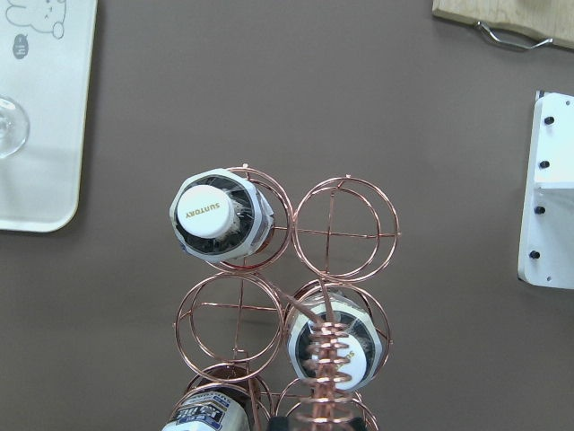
* **3D distance between the surface at (462, 168) and the surface at (449, 264):** 13 cm
* **estimated depth of the surface at (238, 27):** 51 cm
* **true distance the surface at (543, 300) to the surface at (300, 406):** 36 cm
* **excess range of the surface at (543, 300) relative to the surface at (139, 194):** 8 cm
* **the surface at (300, 406) depth estimate:** 51 cm
* **sensor-to-surface at (81, 359) distance:** 48 cm
